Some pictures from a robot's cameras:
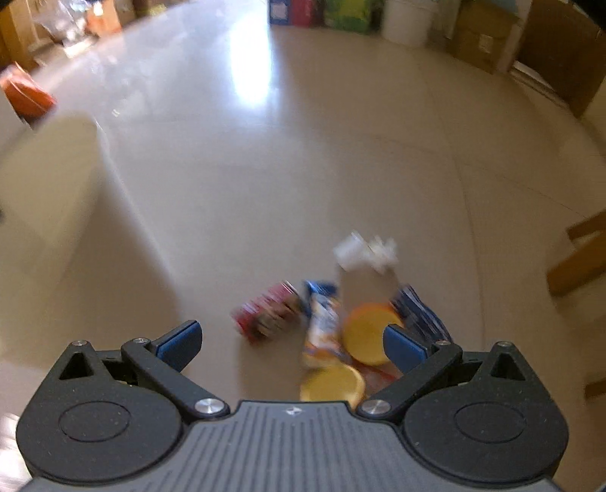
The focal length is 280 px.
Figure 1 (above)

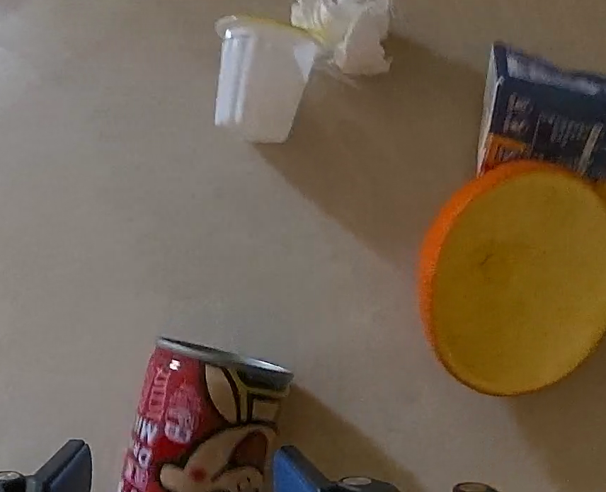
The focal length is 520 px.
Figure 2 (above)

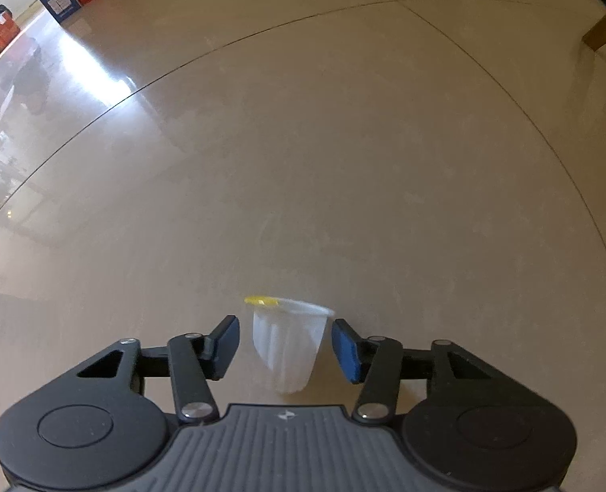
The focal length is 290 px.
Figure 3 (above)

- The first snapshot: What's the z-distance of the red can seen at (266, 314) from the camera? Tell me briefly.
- About 33.8 centimetres.
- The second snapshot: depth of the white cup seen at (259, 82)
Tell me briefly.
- Somewhere near 18.7 centimetres.
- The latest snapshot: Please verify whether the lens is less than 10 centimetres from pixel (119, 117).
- Nope.
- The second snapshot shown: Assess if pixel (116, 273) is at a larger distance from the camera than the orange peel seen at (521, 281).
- Yep.
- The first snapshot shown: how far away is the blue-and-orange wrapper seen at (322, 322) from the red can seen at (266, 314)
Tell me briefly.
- About 7.0 centimetres apart.
